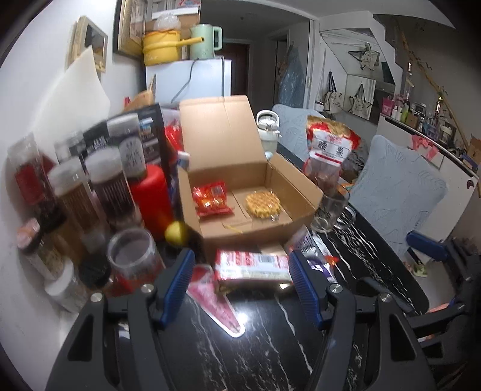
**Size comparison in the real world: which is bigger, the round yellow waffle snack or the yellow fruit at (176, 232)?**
The round yellow waffle snack.

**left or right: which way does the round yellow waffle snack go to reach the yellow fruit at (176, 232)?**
Left.

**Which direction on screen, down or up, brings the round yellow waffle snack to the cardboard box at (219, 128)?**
Up.

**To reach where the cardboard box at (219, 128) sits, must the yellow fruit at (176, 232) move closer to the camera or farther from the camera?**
Farther.

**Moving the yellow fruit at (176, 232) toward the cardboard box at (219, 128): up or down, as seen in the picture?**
Up.

